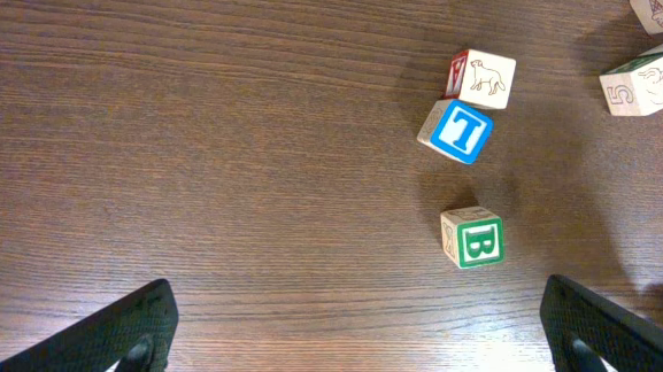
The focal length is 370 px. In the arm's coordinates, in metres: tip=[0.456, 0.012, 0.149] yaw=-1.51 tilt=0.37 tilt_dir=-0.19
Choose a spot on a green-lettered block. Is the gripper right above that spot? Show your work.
Green-lettered block: at (471, 224)
Where the gripper would land: (338, 193)
Error right in the picture: about 0.081 m
Error up in the picture: about -0.015 m
Picture right, in the arm's axes = (cos(yaw), sin(yaw)) = (cos(-1.51), sin(-1.51)) = (0.061, -0.998)
Picture up, in the arm's axes = (-sin(yaw), cos(yaw)) = (0.998, 0.061)
Move = error right * picture right + error up * picture up = 0.081 * (0.061, -0.998) + (-0.015) * (0.998, 0.061) = (-0.010, -0.082) m
Target = tip + move = (0.456, 0.012) + (-0.010, -0.082) = (0.446, -0.070) m
Distance to move = sqrt((-0.010)^2 + (-0.082)^2) = 0.083 m
Lined up (within 0.02 m)? 0.083 >= 0.02, so no
